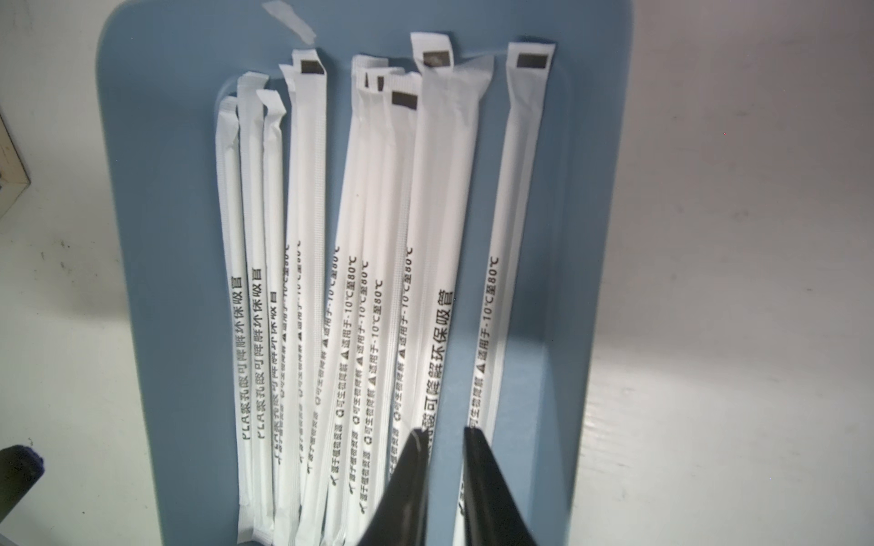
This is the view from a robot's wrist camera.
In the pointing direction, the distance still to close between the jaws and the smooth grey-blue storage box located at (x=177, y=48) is 8 cm.
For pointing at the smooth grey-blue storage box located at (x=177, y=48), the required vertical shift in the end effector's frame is up.
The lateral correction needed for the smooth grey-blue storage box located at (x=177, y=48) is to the left.
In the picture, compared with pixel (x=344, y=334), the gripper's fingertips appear lower.
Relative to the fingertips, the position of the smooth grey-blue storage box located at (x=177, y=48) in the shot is higher.
